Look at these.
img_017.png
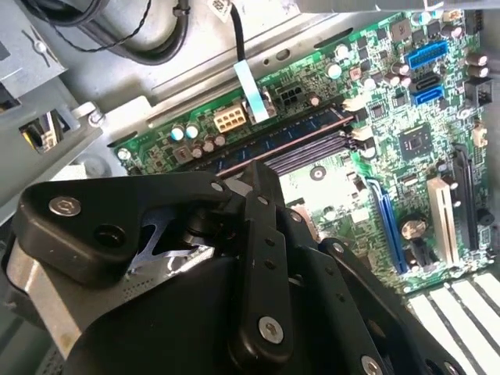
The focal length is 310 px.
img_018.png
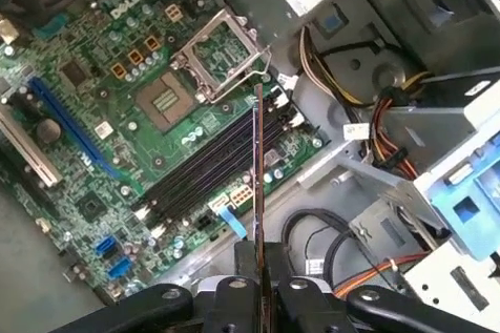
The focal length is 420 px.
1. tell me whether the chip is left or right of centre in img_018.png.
Left.
